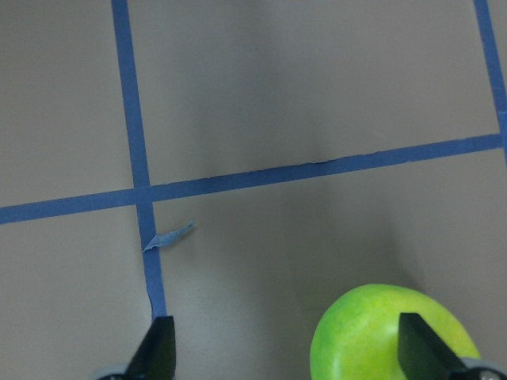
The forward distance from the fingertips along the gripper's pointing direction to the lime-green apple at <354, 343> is 1cm.
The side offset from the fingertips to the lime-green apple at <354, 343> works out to 3cm to the right.
